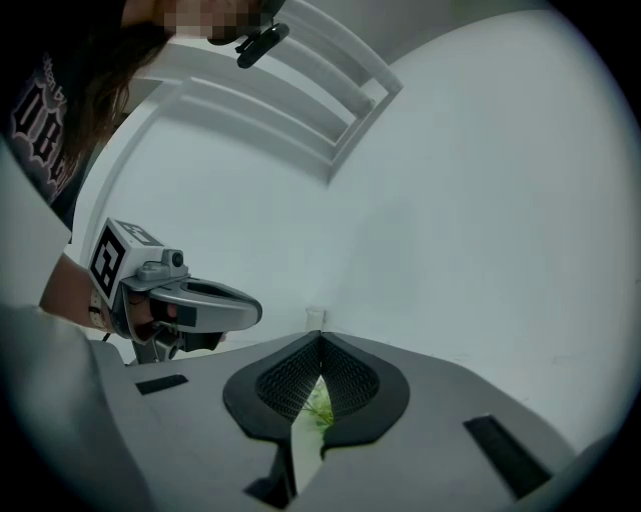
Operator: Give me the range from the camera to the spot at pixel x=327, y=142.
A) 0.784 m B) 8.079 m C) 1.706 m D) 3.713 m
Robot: A
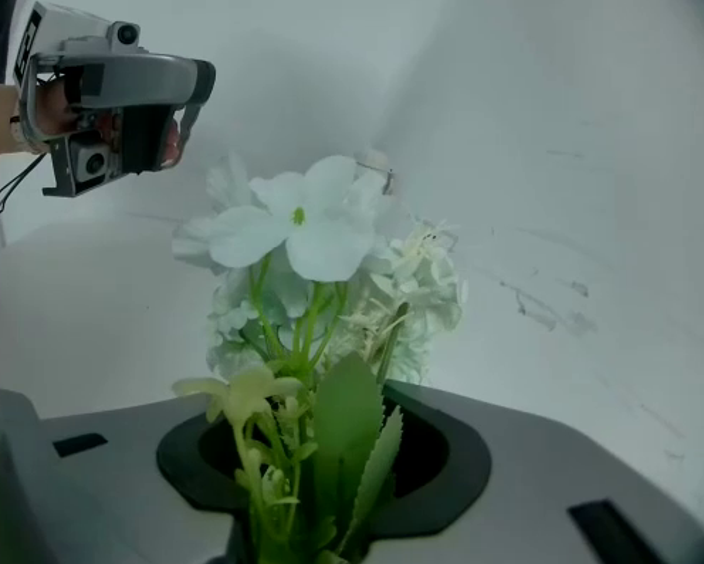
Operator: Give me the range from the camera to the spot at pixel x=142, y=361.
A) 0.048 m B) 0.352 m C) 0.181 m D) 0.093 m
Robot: C
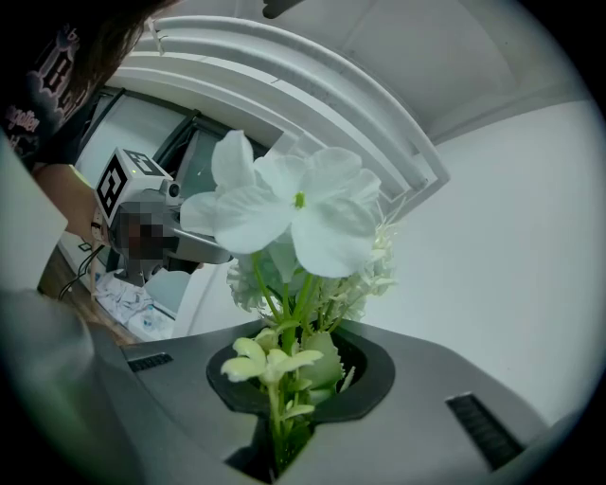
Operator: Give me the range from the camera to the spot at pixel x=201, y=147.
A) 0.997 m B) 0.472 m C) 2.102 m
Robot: A
